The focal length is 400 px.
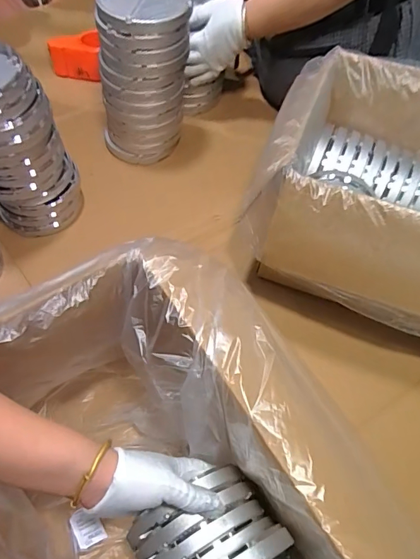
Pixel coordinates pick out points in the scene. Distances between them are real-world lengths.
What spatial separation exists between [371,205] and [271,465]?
0.310m

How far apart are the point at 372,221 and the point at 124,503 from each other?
0.394m

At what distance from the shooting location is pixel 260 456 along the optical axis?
1.041 feet

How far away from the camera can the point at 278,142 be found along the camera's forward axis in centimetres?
52.3

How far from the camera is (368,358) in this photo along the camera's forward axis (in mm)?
582

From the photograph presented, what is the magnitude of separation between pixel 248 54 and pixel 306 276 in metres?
0.625

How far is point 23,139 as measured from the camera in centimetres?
57.4

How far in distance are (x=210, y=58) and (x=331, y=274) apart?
0.475m

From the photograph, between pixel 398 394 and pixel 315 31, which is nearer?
pixel 398 394

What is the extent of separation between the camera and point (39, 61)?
967 mm

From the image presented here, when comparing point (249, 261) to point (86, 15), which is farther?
point (86, 15)

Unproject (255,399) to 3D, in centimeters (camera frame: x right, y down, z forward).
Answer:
(3.8, 10.8, 32.7)

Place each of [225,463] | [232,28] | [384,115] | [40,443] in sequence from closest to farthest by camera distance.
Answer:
[40,443]
[225,463]
[384,115]
[232,28]

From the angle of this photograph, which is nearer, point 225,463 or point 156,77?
point 225,463

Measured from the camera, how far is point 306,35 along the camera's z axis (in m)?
0.765

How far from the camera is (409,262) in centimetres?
48.9

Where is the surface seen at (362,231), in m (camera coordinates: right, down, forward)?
(0.173, -0.042, 0.489)

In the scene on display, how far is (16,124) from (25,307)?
29.1cm

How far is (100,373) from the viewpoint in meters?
0.515

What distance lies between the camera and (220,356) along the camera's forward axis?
0.345m

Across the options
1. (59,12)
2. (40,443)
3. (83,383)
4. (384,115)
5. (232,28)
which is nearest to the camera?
(40,443)

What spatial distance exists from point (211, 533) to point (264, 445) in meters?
0.108

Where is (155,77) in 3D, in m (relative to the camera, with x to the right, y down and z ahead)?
(-0.086, -0.288, 0.684)
